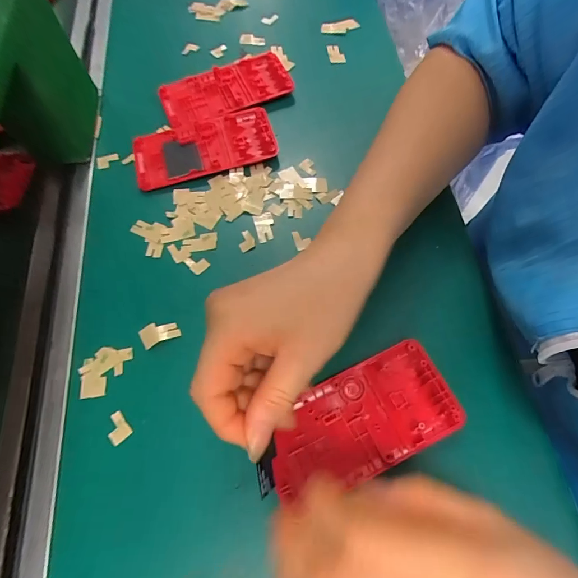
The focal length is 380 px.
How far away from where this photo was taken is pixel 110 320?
27.3cm

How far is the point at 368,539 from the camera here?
124mm

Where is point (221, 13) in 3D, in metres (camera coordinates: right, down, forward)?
(-0.076, -0.313, 0.444)

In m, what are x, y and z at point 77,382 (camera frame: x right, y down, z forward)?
(-0.142, 0.063, 0.254)

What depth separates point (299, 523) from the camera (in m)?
0.138

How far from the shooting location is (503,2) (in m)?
0.227

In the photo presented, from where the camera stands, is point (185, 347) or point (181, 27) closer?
point (185, 347)

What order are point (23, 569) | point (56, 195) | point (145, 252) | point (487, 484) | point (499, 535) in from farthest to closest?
point (56, 195), point (145, 252), point (487, 484), point (23, 569), point (499, 535)

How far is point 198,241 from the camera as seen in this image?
30.4 centimetres

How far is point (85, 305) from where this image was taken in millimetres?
278

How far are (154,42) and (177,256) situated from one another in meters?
0.349

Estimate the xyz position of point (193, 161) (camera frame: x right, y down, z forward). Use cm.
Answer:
(-8.3, -11.1, 33.7)

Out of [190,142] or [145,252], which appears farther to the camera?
[190,142]

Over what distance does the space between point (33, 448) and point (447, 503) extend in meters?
0.241

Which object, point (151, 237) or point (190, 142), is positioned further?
point (190, 142)

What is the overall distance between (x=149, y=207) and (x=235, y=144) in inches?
3.77

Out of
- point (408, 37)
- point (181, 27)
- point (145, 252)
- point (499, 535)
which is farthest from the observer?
point (408, 37)

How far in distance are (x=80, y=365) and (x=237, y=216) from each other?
15.9 centimetres

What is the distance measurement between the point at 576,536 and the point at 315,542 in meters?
0.177

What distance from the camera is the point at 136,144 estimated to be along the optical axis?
34.6 centimetres

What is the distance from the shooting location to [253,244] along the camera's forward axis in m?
0.301

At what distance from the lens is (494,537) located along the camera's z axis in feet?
0.438

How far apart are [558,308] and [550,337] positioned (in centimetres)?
1.7
